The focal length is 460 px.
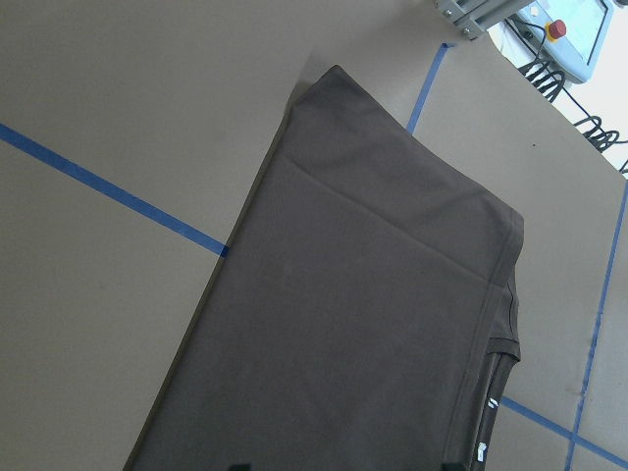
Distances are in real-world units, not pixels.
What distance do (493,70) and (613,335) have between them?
0.421m

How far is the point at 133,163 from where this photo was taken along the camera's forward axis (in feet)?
1.179

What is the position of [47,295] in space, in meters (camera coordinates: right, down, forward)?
(-0.189, 0.041, 0.322)

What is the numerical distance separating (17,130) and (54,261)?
0.315 ft

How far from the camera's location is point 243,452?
0.380 m

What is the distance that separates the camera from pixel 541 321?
1.923 feet

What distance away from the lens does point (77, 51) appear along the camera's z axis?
34.7cm

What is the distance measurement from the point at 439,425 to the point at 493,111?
1.255 feet

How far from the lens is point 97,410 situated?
33.1 cm

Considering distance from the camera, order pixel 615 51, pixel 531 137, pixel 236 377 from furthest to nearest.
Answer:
pixel 615 51 > pixel 531 137 > pixel 236 377

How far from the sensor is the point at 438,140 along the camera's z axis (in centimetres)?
52.5

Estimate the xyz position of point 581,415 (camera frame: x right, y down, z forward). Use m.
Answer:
(0.358, 0.238, 0.610)

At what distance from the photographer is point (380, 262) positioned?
468 millimetres

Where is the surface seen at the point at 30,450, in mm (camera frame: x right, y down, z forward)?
(-193, 145, 308)

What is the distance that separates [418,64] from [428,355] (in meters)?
0.326

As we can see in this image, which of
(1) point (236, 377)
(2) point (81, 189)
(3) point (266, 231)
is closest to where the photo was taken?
(2) point (81, 189)

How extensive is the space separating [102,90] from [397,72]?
30.6 centimetres

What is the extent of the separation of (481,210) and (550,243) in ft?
0.452

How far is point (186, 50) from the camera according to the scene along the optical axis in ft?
1.276

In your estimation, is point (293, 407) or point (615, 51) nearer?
point (293, 407)

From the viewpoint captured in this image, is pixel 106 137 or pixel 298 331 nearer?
pixel 106 137

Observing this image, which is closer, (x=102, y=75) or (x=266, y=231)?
(x=102, y=75)

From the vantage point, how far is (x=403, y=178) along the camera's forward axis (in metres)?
0.495
